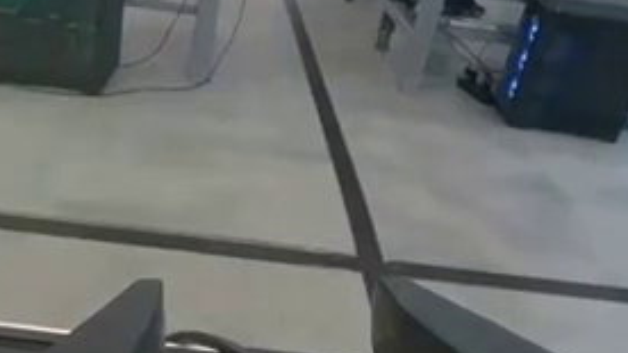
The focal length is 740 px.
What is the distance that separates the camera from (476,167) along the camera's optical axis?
2.673 meters

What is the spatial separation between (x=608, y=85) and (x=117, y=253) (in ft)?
6.821

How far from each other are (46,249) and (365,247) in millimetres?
847

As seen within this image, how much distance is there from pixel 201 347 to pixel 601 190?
2.589 m

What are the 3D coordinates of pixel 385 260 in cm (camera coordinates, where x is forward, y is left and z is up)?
(200.4, -18.0, -22.2)

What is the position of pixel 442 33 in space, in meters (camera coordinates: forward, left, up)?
(3.538, -0.575, 0.660)

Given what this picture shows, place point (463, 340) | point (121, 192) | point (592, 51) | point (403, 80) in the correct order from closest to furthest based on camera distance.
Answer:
point (463, 340)
point (121, 192)
point (592, 51)
point (403, 80)

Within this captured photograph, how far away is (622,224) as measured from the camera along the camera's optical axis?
2.493 meters

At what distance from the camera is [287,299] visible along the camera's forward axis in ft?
5.795

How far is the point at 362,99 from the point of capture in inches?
120.47

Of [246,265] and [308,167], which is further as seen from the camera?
[308,167]

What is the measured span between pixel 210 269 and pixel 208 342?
1.502m

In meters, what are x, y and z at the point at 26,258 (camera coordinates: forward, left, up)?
(1.674, 0.682, -0.195)

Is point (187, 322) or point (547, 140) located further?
point (547, 140)

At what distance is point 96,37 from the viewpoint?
254.0 centimetres

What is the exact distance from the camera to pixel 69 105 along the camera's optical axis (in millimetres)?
2462

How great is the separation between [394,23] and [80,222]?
2.449m

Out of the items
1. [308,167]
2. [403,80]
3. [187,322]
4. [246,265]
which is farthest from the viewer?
[403,80]

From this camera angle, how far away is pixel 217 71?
302.0 centimetres

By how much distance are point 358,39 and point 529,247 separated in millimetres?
1814

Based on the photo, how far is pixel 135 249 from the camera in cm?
180.9

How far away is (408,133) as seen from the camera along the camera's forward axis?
283.2 centimetres

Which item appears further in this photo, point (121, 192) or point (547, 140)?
point (547, 140)
